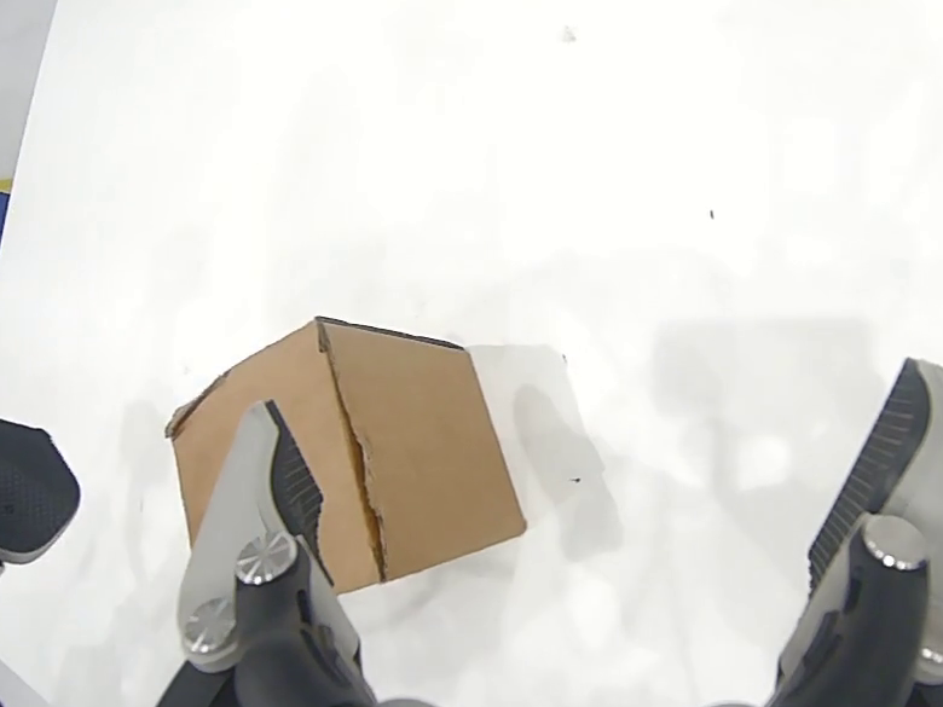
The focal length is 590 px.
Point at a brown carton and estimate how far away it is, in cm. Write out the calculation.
Pixel: (388, 415)
Opposite edges: (293, 333), (375, 582)
Size in the image = sqrt((375 - 293)^2 + (582 - 333)^2) = 262 px
Real size ≈ 7.8 cm
Depth = focal length * real size / size in the image = 590 * 7.8 / 262 = 17.6 cm
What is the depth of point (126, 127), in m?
0.392
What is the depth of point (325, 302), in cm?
28.8
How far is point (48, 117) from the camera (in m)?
0.448
